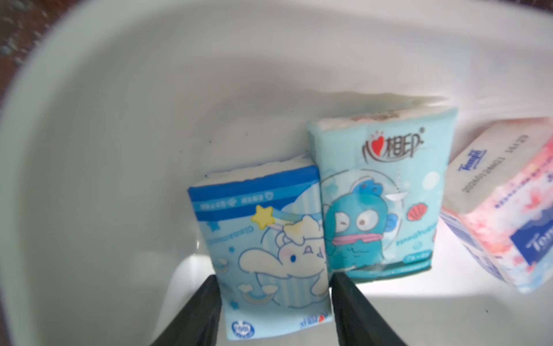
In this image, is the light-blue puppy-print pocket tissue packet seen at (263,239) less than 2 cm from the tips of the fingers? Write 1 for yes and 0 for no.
0
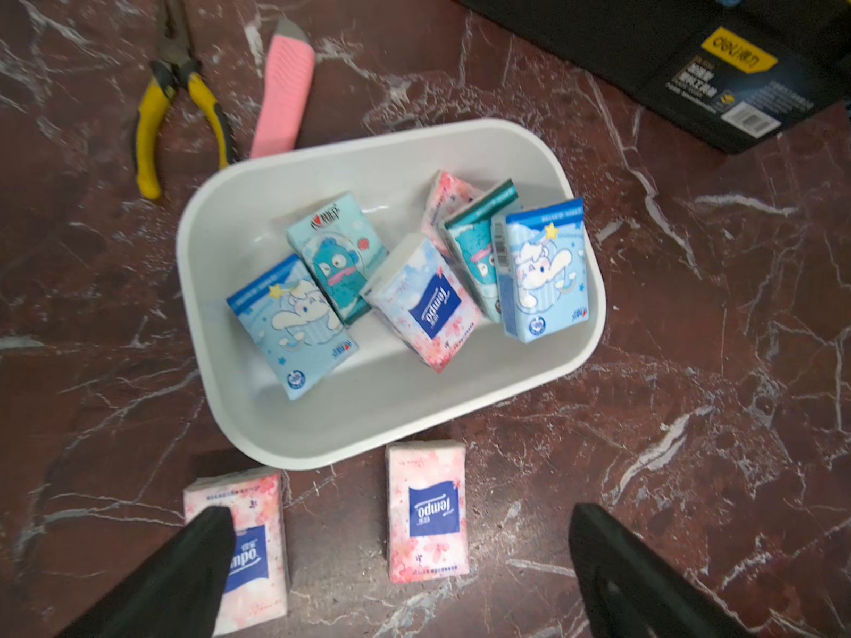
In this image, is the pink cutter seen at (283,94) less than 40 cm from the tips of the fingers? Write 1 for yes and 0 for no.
1
